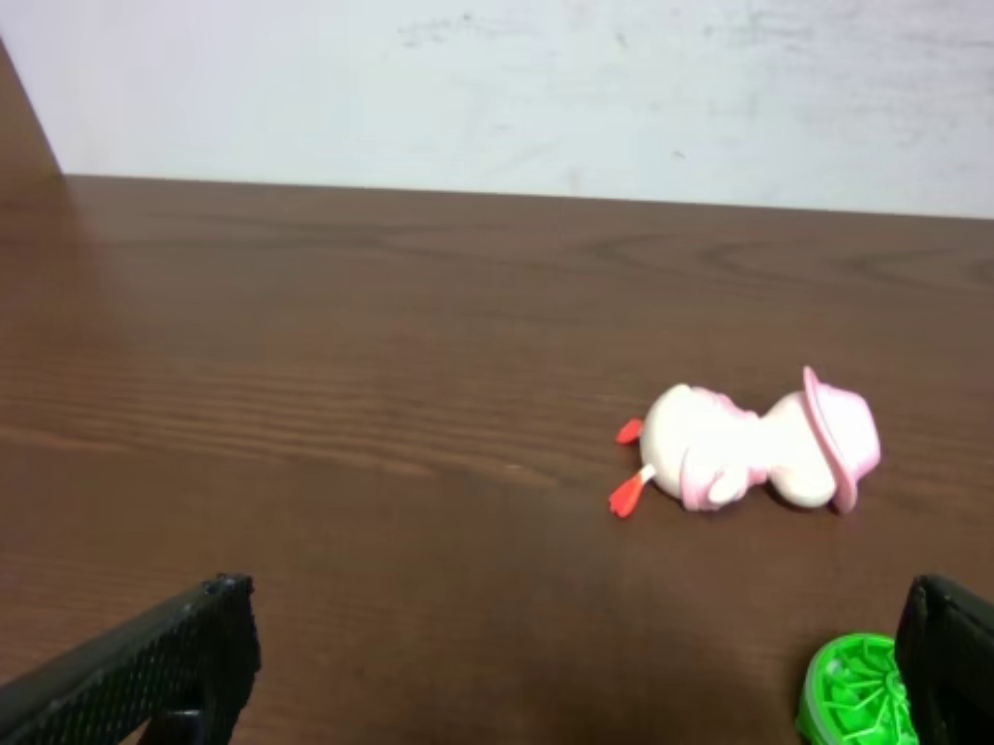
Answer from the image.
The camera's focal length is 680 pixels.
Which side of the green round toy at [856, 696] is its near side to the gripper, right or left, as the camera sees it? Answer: left
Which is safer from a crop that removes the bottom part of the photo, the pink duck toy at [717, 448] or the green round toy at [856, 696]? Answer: the pink duck toy
